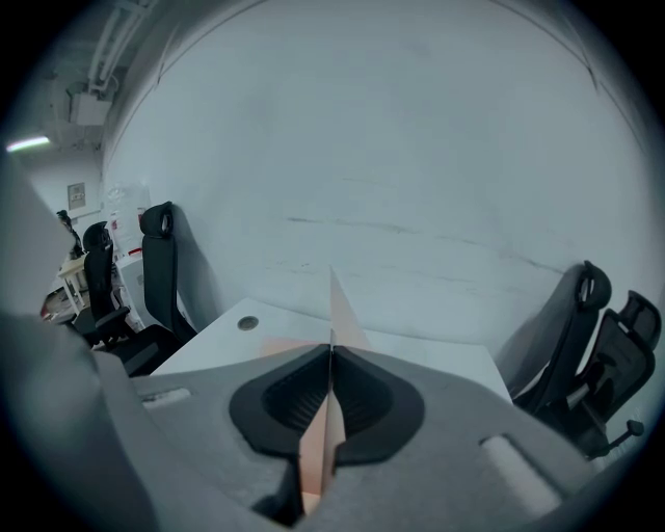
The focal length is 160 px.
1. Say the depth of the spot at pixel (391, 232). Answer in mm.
About 374 millimetres.
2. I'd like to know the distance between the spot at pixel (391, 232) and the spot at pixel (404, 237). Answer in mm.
About 36 millimetres.
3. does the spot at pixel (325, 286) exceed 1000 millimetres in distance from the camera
No.
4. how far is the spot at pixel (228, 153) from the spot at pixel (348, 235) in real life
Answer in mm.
About 486 millimetres.
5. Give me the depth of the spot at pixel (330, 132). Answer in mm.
About 321 millimetres.
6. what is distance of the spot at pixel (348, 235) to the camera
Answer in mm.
About 404 millimetres.
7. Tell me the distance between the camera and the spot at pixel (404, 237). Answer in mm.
About 369 millimetres.
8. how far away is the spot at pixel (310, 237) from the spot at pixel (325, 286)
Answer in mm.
About 154 millimetres.
